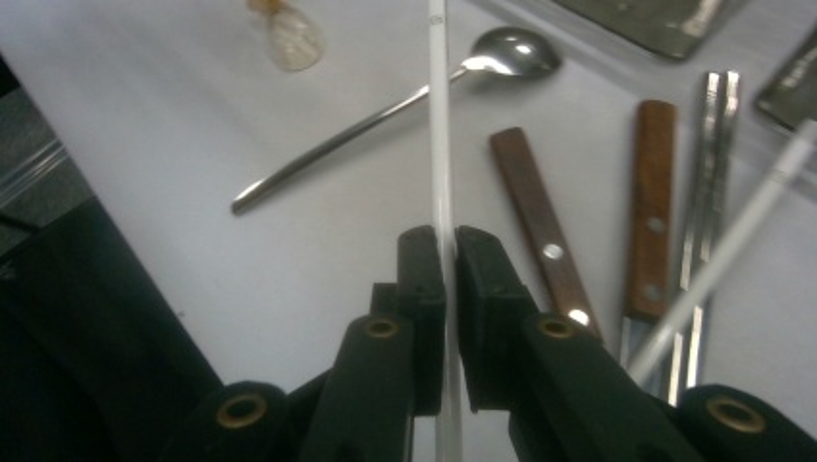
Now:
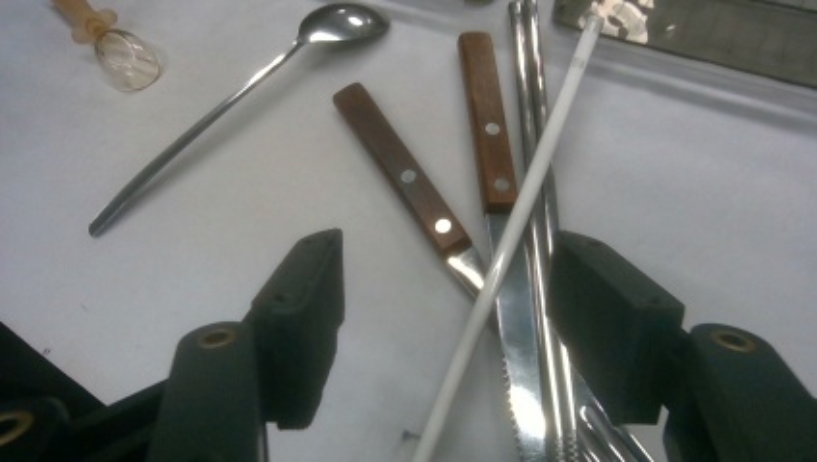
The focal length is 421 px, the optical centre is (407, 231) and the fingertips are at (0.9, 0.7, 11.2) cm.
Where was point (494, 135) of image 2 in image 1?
[656, 233]
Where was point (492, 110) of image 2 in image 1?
[660, 202]
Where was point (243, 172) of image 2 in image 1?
[382, 190]
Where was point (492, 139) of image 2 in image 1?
[652, 237]
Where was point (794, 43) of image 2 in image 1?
out of view
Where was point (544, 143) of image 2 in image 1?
[715, 262]
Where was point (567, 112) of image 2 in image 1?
[750, 235]
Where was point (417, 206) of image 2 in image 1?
[554, 286]
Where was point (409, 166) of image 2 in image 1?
[556, 240]
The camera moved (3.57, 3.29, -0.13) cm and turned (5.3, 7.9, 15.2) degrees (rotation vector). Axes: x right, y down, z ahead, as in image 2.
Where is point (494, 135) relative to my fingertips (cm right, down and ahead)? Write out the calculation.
Match in image 1: (656, 233)
Lens distortion: small
Without the rotation = (656, 233) rotated by (-5.3, -7.9, -15.2) degrees = (581, 217)
Shift in x = 581 − 494 = 87 px
Pixels from centre = 581 − 407 = 174 px
Depth = (focal length × move right − pixels from centre × move ahead) / shift = (421 × 3.57 − 174 × (-0.13)) / 87 = (1502.97 − (-22.62)) / 87 = 1525.59 / 87 = 17.5 cm
Right of the camera = (x − centre x) × depth / focal length = (494 − 407) × 17.5 / 421 = 3.6 cm
Down from the camera = (y − centre y) × depth / focal length = (135 − 231) × 17.5 / 421 = -4.0 cm
From the fingertips = (right, down, depth) − fingertips = (3.6, -4.0, 17.5) − (0.9, 0.7, 11.2) = (2.7, -4.7, 6.3) cm
Would closing now pinch that exact spot? no
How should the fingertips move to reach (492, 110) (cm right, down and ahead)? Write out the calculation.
Match in image 1: (660, 202)
Lens distortion: small
Without the rotation = (660, 202) rotated by (-5.3, -7.9, -15.2) degrees = (576, 188)
Shift in x = 576 − 492 = 84 px
Pixels from centre = 576 − 407 = 169 px
Depth = (focal length × move right − pixels from centre × move ahead) / shift = (421 × 3.57 − 169 × (-0.13)) / 84 = (1502.97 − (-21.97)) / 84 = 1524.94 / 84 = 18.2 cm
Right of the camera = (x − centre x) × depth / focal length = (492 − 407) × 18.2 / 421 = 3.7 cm
Down from the camera = (y − centre y) × depth / focal length = (110 − 231) × 18.2 / 421 = -5.2 cm
From the fingertips = (right, down, depth) − fingertips = (3.7, -5.2, 18.2) − (0.9, 0.7, 11.2) = (2.8, -5.9, 7.0) cm
Would closing now pinch that exact spot? no
